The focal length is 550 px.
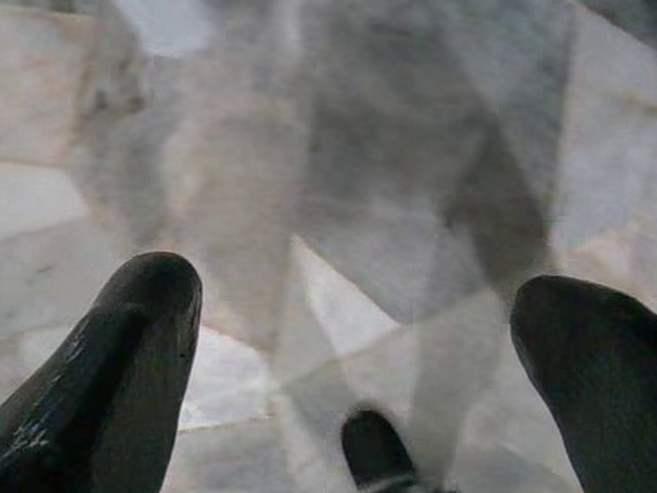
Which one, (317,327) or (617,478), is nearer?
(617,478)

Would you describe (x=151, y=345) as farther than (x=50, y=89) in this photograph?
No

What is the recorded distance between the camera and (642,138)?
658mm

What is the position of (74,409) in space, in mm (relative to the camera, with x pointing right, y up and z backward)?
(-28, -18, -59)

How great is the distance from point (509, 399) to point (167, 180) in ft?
1.57

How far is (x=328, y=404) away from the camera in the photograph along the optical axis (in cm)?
63.1

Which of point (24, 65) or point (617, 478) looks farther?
point (24, 65)

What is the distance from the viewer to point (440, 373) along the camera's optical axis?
0.63m

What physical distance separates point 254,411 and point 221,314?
11.9 centimetres

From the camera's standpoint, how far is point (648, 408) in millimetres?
67

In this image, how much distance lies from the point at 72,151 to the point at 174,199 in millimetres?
143

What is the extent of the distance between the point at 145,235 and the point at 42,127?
0.19 metres

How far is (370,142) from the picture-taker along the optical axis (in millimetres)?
659

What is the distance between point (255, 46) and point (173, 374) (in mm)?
650

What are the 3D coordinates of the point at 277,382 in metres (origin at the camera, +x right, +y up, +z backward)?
(-0.060, -0.159, -0.636)

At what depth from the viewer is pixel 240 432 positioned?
63.0 cm

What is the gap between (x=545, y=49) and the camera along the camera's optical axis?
0.67 meters

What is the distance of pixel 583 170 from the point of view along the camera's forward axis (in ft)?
2.14

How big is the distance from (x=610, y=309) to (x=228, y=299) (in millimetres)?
593

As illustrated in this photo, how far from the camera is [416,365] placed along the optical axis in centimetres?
63.3

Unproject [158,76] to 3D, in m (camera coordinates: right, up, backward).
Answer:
(-0.209, 0.209, -0.677)
